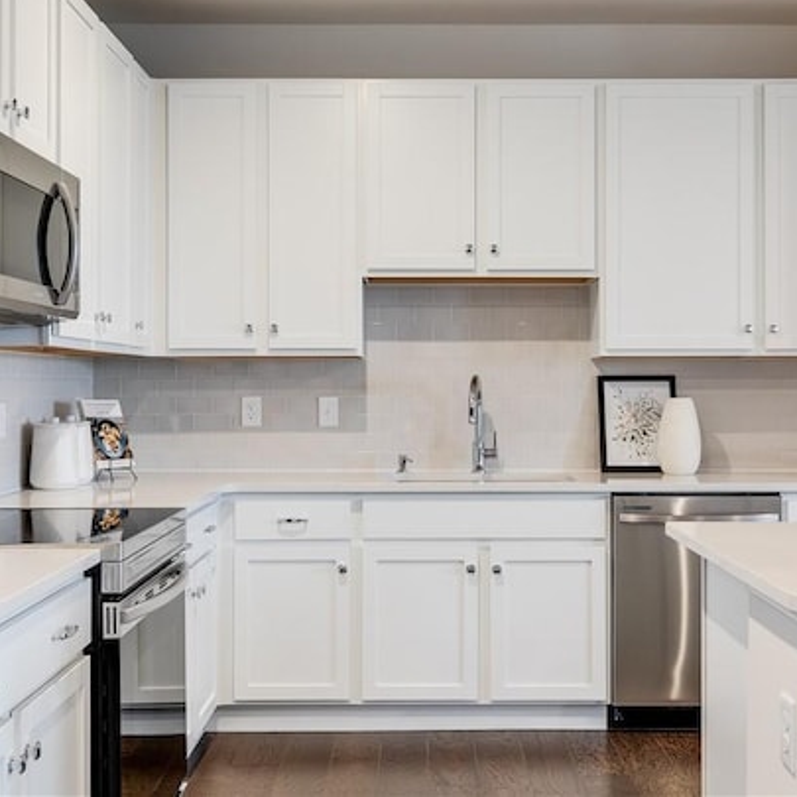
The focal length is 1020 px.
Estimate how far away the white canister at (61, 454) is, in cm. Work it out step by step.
Opposite edges: (56, 419), (56, 490)
Actual span ≈ 23.5 cm
Span in the image = 490 - 419 = 71 px
Depth = focal length · actual span / span in the image = 1020 · 23.5 / 71 = 337.6 cm
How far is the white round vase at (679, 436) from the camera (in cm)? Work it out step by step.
Opposite edges: (679, 396), (679, 476)
Actual span ≈ 30.3 cm
Span in the image = 476 - 396 = 80 px
Depth = focal length · actual span / span in the image = 1020 · 30.3 / 80 = 386.3 cm
